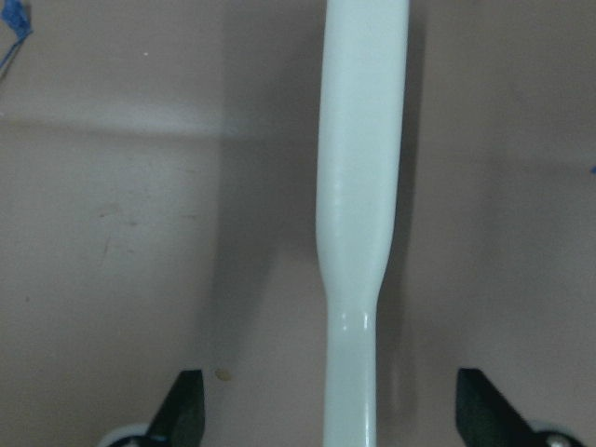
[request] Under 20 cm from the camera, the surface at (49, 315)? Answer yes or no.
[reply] no
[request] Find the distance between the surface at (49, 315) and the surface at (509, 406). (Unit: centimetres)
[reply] 26.4 cm
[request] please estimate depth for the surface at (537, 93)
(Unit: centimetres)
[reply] 25.5 cm
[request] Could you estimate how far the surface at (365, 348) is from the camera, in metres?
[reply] 0.208 m
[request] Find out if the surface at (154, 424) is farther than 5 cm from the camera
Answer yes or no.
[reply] yes
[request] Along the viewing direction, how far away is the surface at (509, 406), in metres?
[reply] 0.120 m
